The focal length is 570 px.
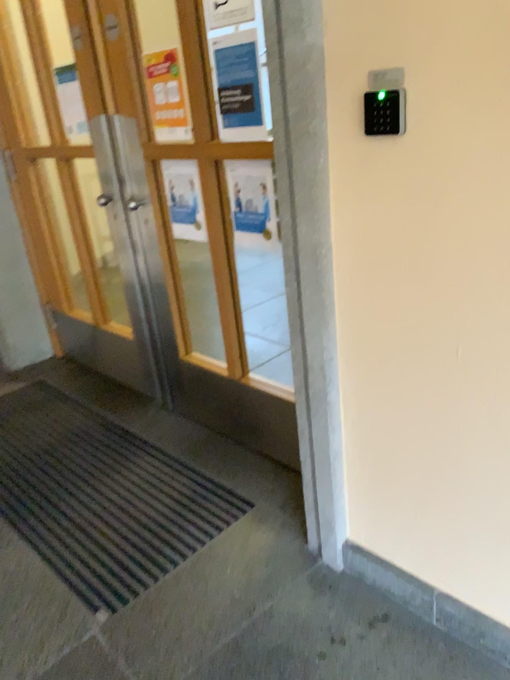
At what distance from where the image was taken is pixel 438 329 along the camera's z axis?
1.24 meters

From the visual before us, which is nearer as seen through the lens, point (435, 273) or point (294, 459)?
point (435, 273)

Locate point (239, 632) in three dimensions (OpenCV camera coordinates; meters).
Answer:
(-0.04, 0.83, 1.57)

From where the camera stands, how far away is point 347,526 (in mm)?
1681

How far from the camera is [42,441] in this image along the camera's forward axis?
262 cm

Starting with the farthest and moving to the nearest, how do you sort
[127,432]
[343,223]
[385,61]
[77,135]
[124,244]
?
1. [77,135]
2. [127,432]
3. [124,244]
4. [343,223]
5. [385,61]

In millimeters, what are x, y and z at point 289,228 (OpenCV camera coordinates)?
(88, -257, 1399)

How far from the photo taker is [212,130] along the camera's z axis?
6.22 feet

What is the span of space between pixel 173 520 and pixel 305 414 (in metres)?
0.74

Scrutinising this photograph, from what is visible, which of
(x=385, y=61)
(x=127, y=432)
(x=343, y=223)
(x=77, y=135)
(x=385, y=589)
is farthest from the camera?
(x=77, y=135)

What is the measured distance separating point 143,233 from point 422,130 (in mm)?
1499

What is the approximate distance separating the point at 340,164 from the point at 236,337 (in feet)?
3.34

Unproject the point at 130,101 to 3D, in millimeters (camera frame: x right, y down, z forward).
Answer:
(-466, -874, 2141)

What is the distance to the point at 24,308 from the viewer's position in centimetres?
332

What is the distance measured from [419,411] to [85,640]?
1.13 meters

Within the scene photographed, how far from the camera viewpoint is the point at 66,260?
3.23m

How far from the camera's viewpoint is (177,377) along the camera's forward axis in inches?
105

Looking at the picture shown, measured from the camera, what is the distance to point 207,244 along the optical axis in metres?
2.12

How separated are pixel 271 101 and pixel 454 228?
0.54 metres

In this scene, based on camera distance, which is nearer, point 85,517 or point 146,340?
point 85,517

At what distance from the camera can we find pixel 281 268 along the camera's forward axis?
1480 mm

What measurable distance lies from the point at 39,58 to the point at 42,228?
941 mm

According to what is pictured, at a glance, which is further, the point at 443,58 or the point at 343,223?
the point at 343,223
